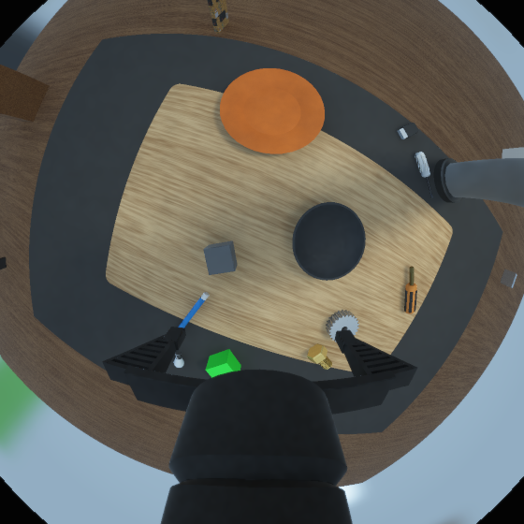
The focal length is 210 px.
### The plate seen at (272, 110) sideways from the fingers: how far? Answer in mm. Roughly is fine.
Right by 16 millimeters.

### From the tips of the fingers, how far is it to the bolt seen at (319, 356)? Answer in mm. Roughly is fine.
About 243 millimeters.

### Left or right: where is the bowl seen at (328, 240) relative to the jaws?
Right.

### Gripper-to-bulb seen at (179, 359) alignment offset, please. Answer in mm. Roughly is fine.
Left by 153 millimeters; down by 180 millimeters.

### What is the depth gap between the gripper fingertips and the block seen at (222, 363), along the approach direction only? Answer in mm. Roughly is fine.
About 152 millimeters.

### For alignment with the block seen at (222, 363), how should the TCP move sideways and vertically in the tool frame? Answer in mm. Roughly is fine.
Left by 66 millimeters; down by 163 millimeters.

